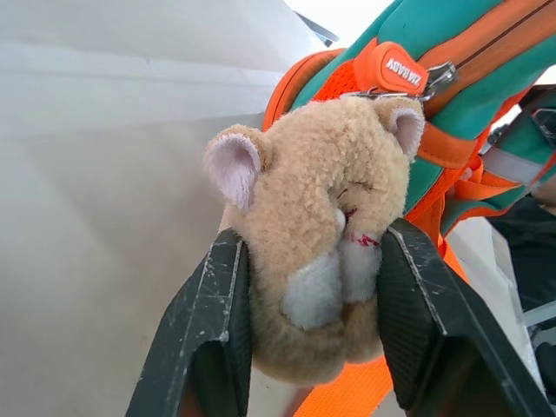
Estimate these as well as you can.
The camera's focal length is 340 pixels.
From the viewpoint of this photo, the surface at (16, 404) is 9cm away.
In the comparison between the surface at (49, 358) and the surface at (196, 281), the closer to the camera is the surface at (196, 281).
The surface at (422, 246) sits 7cm from the camera.
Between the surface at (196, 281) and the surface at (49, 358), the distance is 6cm.
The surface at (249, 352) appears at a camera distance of 8cm.
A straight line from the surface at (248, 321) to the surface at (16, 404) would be 7cm long.
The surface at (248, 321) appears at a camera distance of 8cm.
